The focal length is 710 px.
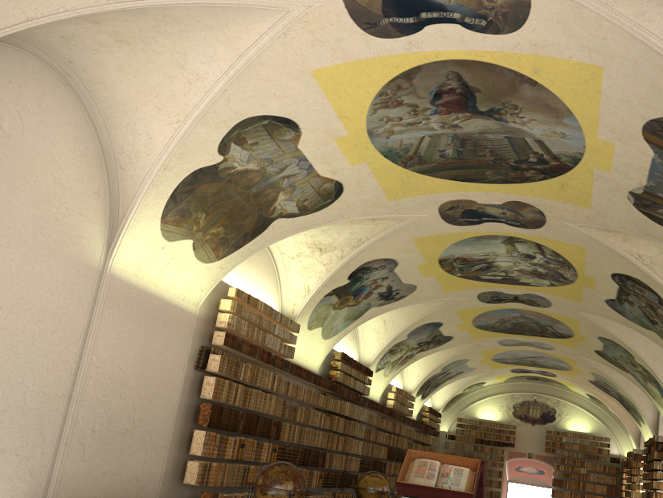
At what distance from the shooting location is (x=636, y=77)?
9356 mm

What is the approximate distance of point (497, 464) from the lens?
39.5 metres

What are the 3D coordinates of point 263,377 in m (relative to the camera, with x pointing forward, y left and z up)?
(16.83, 1.61, -3.03)

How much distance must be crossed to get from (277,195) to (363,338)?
505 inches

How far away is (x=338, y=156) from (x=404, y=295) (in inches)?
375

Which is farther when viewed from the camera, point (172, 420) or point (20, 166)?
point (172, 420)

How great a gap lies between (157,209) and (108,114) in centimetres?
178

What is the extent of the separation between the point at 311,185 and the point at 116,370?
16.6ft

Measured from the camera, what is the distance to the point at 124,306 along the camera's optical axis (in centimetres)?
1253

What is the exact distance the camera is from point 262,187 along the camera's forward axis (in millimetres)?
13700

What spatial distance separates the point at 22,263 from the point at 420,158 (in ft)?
24.0

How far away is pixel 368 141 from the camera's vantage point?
13093 millimetres

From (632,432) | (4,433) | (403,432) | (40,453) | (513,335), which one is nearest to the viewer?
(4,433)

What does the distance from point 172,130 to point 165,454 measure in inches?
255

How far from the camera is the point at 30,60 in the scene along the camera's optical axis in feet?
33.9

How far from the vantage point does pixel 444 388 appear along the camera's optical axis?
39.9 metres

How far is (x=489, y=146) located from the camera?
13005 mm

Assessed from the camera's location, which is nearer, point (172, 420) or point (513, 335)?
point (172, 420)

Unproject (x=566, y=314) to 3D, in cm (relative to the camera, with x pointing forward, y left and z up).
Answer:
(2341, -785, -217)

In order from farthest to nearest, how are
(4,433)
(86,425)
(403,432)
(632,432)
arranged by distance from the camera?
(632,432), (403,432), (86,425), (4,433)

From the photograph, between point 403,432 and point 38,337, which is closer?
point 38,337

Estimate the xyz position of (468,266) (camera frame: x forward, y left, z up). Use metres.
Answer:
(20.35, -3.95, -0.51)

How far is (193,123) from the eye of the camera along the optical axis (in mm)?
11301
